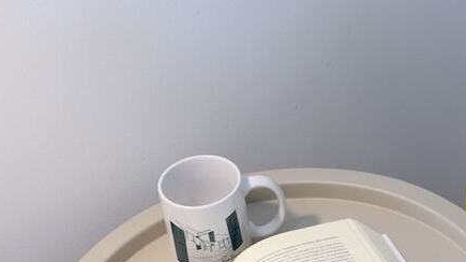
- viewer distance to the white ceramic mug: 1.41 meters
